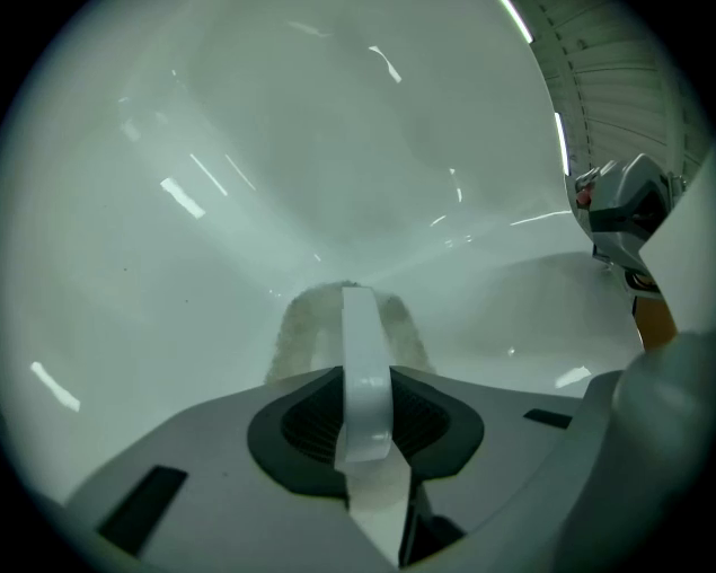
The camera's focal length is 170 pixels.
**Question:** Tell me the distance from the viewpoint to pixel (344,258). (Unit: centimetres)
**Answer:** 28.1 cm.

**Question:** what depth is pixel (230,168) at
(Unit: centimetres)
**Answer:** 18.7 cm.

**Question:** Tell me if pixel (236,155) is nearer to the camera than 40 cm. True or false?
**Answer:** True.

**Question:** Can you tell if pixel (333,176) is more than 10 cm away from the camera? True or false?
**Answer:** True.

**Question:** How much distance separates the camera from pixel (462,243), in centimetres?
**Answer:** 25.8 cm.

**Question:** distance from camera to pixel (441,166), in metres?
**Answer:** 0.208 m.

